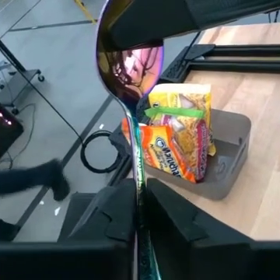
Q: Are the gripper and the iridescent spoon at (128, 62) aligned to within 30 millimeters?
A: Nope
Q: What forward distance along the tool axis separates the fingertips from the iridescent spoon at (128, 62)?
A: Roughly 2.6 centimeters
